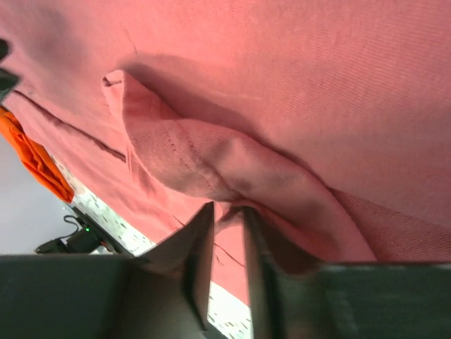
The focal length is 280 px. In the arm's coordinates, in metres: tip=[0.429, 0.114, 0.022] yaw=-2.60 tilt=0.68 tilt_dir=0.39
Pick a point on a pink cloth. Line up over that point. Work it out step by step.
Pink cloth: at (303, 111)
Where the gripper would land: (234, 201)
Offset right in the picture ≈ 0.029 m
Offset up in the picture ≈ 0.070 m
Picture right, in the arm's axes = (cos(yaw), sin(yaw)) = (cos(-2.60), sin(-2.60)) = (-0.857, -0.516)
Picture up, in the arm's axes = (-sin(yaw), cos(yaw)) = (0.516, -0.857)
Move = offset right · picture right + offset up · picture up = 0.029 · (-0.857, -0.516) + 0.070 · (0.516, -0.857) = (0.011, -0.075) m
Target = tip + move = (0.429, 0.114) + (0.011, -0.075) = (0.440, 0.039) m
Distance to move = √(0.011² + (-0.075)²) = 0.076 m
Lined up already (within 0.02 m)? 0.076 ≥ 0.02, so no
